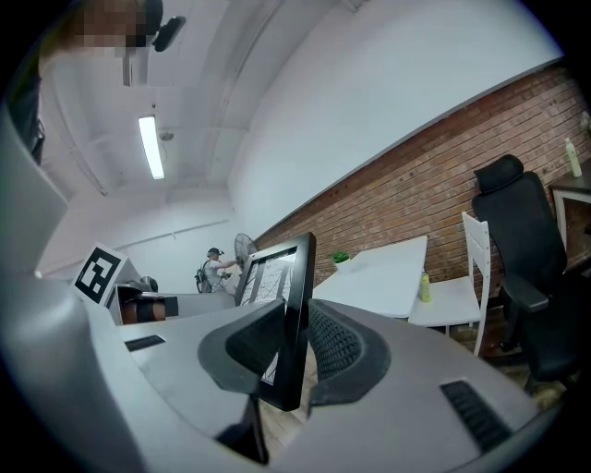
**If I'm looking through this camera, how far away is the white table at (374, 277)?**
The camera is 0.654m from the white table at (374, 277).

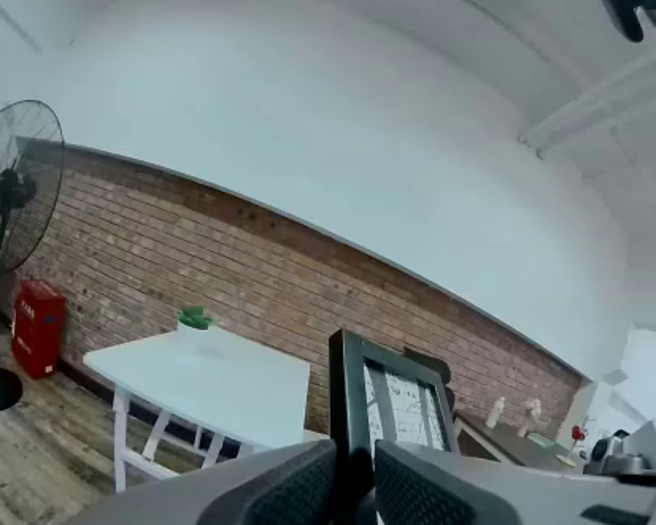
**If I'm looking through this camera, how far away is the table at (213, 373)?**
The camera is 0.685m from the table at (213, 373).

